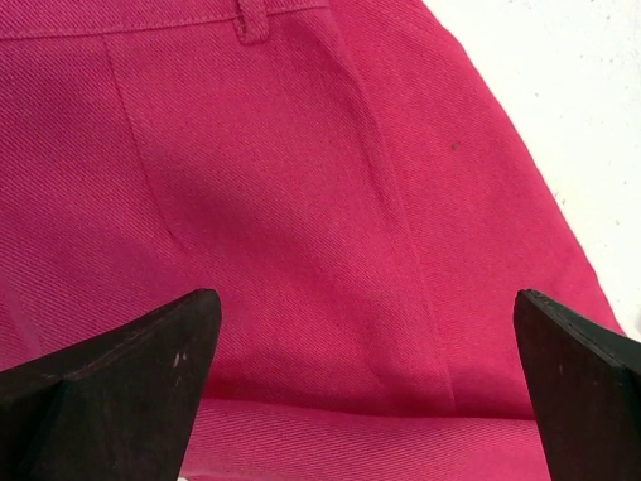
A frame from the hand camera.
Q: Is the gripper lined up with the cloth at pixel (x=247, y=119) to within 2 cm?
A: No
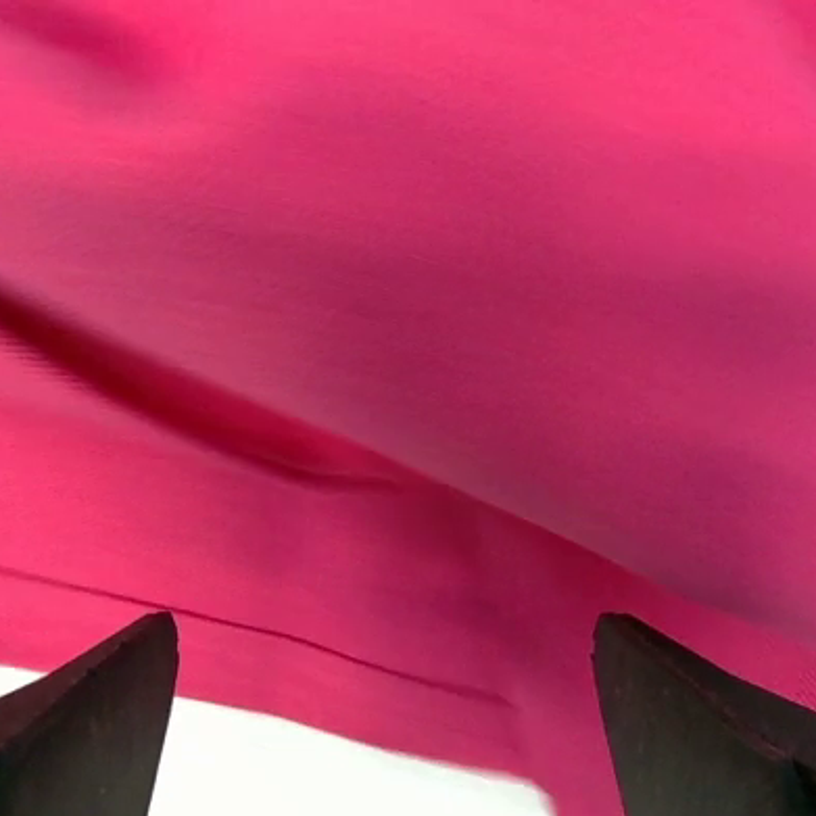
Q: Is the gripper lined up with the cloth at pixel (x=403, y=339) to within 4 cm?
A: Yes
